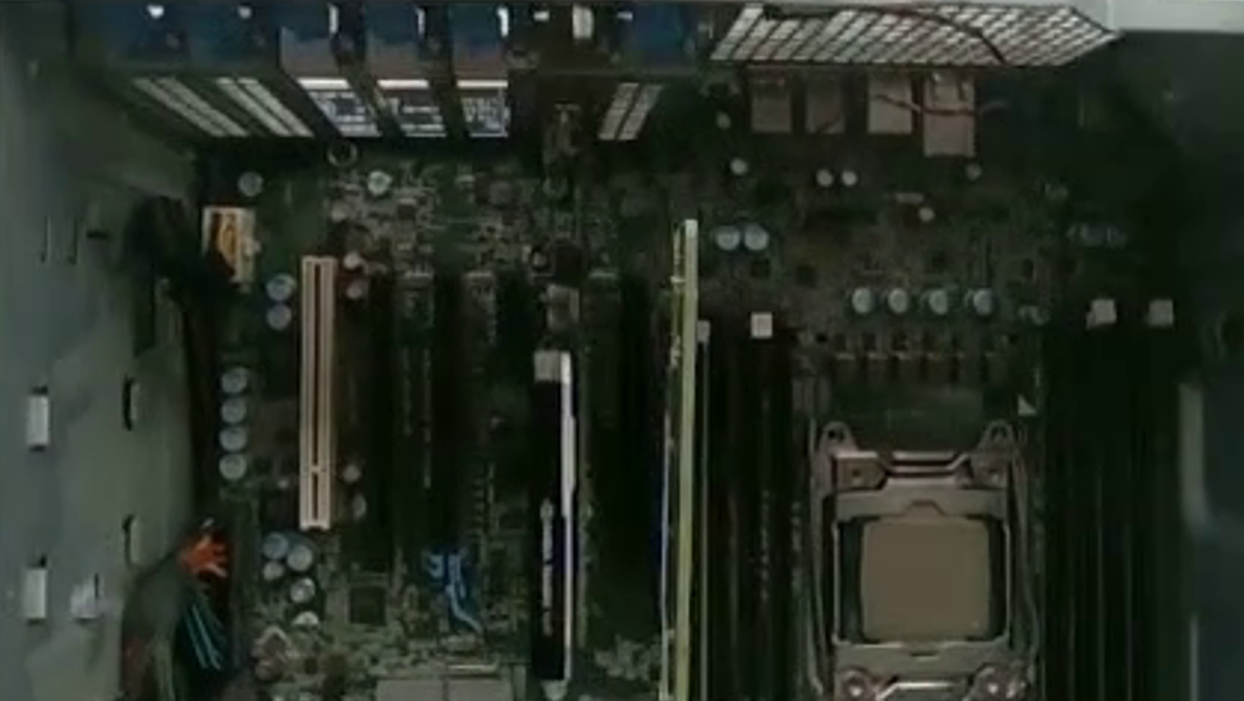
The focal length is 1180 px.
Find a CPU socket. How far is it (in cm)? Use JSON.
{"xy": [921, 527], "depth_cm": 38.7}
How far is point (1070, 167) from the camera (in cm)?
40.2
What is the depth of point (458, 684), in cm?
37.8
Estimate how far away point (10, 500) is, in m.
0.247
